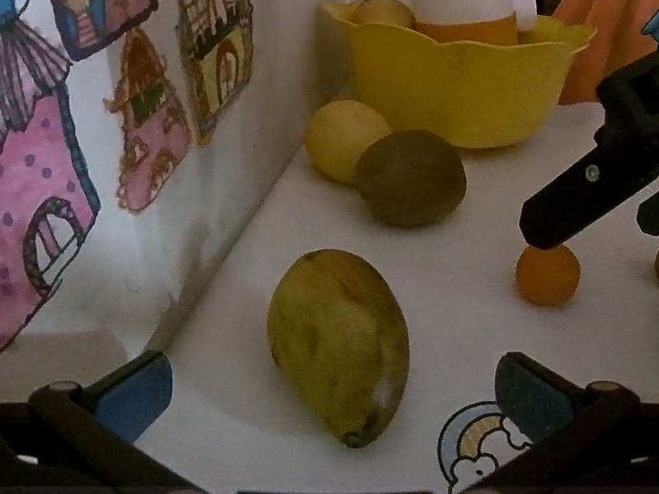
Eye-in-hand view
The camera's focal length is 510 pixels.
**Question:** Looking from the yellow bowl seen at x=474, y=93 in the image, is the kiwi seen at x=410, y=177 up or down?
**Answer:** down

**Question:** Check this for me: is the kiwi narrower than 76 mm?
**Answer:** Yes.

